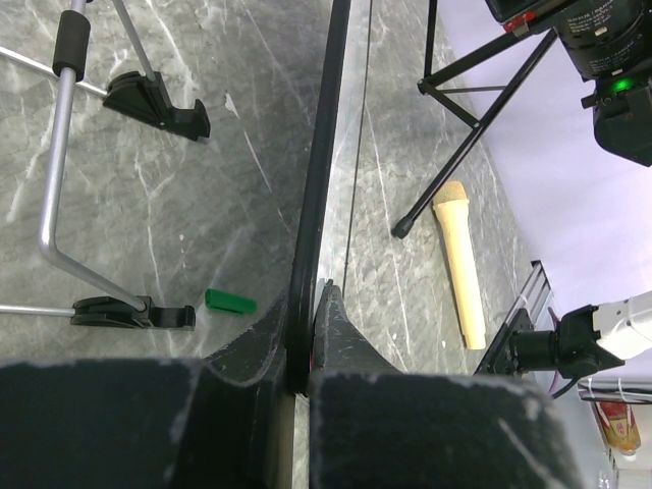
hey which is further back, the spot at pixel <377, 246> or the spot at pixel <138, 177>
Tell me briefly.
The spot at pixel <377, 246>.
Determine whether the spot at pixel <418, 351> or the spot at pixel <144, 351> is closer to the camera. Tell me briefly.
Closer: the spot at pixel <144, 351>
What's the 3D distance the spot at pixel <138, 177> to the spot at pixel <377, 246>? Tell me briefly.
Just about 10.6 inches.
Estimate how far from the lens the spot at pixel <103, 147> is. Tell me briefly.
Around 10.6 inches.
